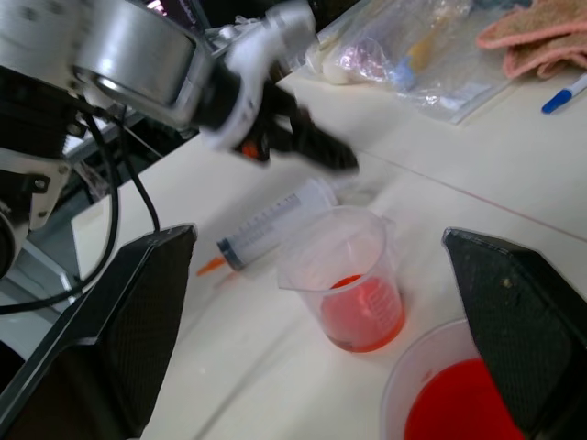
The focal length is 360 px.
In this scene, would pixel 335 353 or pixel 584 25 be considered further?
pixel 584 25

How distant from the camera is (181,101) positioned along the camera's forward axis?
21.3 centimetres

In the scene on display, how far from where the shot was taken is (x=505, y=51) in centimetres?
46.4

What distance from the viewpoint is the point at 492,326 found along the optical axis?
78 millimetres

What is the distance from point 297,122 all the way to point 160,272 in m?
0.223

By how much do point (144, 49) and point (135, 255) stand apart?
16.7 cm

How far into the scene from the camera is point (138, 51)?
194 mm

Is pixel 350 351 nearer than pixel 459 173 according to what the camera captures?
Yes

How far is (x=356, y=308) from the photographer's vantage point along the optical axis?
236mm

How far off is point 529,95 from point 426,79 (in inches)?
5.24

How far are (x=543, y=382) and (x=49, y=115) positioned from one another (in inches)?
10.12

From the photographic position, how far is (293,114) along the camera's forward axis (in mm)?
274

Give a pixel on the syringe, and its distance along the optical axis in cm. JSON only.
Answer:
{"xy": [274, 217], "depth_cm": 38.3}

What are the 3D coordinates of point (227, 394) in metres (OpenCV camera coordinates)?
(-0.050, 0.141, 0.290)

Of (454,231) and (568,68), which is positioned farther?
(568,68)

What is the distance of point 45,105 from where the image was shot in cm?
20.8

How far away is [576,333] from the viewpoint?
5.6 centimetres

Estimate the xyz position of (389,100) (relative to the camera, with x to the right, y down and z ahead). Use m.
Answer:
(0.144, -0.172, 0.514)
